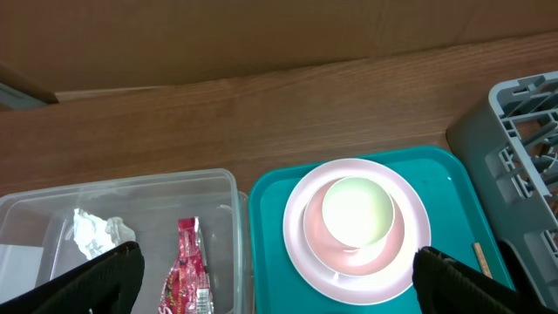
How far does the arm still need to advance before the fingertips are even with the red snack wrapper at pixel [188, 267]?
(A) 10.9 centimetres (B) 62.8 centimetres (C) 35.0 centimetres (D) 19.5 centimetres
D
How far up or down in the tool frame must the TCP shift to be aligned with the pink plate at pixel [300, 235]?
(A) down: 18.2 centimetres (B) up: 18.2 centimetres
A
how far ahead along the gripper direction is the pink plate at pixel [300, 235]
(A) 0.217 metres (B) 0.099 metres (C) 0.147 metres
A
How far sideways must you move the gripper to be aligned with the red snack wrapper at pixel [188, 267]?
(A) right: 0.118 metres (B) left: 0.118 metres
B
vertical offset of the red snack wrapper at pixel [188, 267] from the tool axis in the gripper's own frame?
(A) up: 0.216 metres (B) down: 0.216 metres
B
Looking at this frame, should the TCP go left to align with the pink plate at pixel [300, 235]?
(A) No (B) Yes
A
